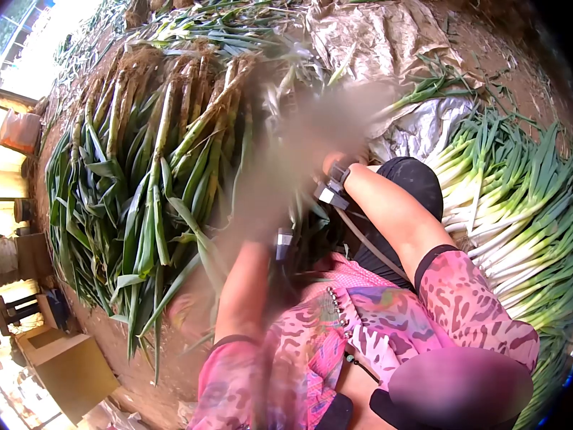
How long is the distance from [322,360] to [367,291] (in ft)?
0.453

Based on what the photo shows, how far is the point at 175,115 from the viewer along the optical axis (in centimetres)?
56.2

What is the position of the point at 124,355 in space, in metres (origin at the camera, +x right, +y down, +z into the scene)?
(-1.231, 1.096, 1.096)

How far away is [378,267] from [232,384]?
351 millimetres

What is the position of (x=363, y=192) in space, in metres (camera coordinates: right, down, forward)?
(0.126, -0.037, 0.346)

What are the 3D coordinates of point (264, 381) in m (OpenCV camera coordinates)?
(-0.020, 0.181, 0.189)

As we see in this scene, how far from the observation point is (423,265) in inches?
9.18

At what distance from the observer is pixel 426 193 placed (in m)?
0.335

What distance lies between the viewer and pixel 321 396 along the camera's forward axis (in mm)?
152

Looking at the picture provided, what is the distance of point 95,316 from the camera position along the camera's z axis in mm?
1138

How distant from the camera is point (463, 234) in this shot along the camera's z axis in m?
0.542

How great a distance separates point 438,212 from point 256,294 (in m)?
0.368

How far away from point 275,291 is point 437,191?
0.394 m

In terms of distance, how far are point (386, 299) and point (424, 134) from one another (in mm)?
901

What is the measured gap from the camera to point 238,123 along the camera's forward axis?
581mm

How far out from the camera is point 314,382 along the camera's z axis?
0.166 m

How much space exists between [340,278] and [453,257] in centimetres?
28.7

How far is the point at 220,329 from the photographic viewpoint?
311 millimetres
